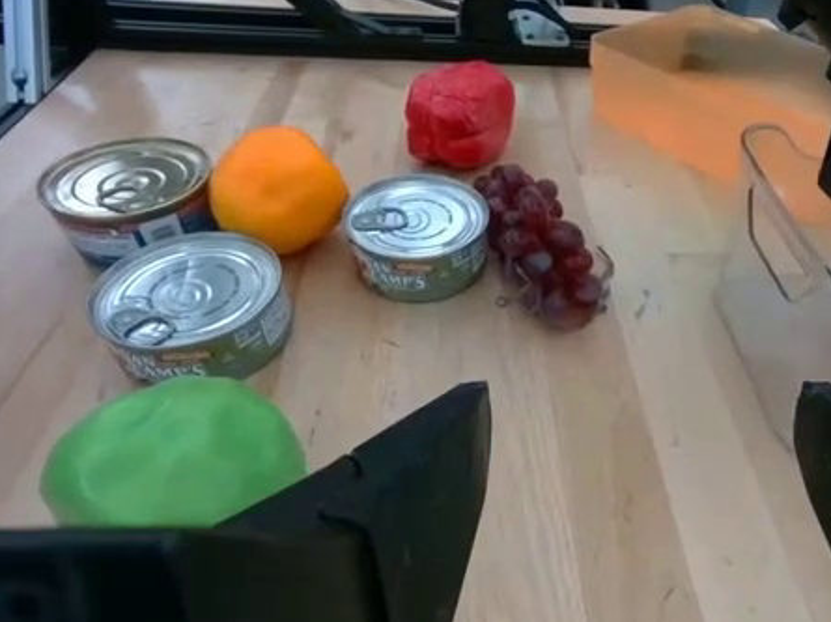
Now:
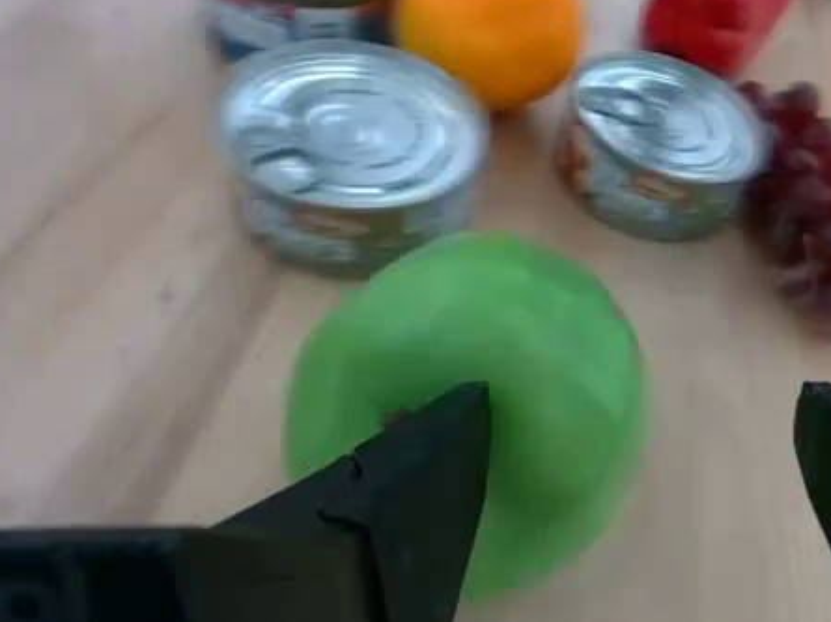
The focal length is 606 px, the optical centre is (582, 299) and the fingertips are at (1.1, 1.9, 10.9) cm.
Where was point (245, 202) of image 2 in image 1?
[127, 360]
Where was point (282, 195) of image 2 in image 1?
[147, 348]
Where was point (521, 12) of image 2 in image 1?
[291, 183]
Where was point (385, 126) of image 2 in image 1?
[213, 284]
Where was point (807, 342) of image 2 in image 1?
[549, 338]
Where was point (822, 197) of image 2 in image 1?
[522, 240]
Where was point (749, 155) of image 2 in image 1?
[479, 225]
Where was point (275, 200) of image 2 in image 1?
[144, 353]
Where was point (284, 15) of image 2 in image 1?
[132, 231]
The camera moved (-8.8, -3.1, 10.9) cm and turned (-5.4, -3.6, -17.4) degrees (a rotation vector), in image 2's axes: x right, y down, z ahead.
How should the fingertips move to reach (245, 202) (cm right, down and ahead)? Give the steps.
Match in image 1: (127, 360)
Lens distortion: too large to triangulate
Estimated depth ≈ 18.4 cm
Right of the camera = (x - centre x) × depth / focal length = (245 - 582) × 18.4 / 606 = -10.2 cm
Down from the camera = (y - centre y) × depth / focal length = (202 - 299) × 18.4 / 606 = -2.9 cm
From the fingertips = (right, down, depth) - fingertips = (-10.2, -2.9, 18.4) - (1.1, 1.9, 10.9) = (-11.3, -4.8, 7.5) cm
If I closed now, would that point be between the fingertips? no
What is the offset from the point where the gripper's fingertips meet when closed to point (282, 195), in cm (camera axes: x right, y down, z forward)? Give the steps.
Match in image 1: (147, 348)
Lens distortion: too large to triangulate
Estimated depth ≈ 17.4 cm
Right of the camera = (x - centre x) × depth / focal length = (282 - 582) × 17.4 / 606 = -8.6 cm
Down from the camera = (y - centre y) × depth / focal length = (195 - 299) × 17.4 / 606 = -3.0 cm
From the fingertips = (right, down, depth) - fingertips = (-8.6, -3.0, 17.4) - (1.1, 1.9, 10.9) = (-9.7, -4.9, 6.5) cm
If I closed now, would that point be between the fingertips? no
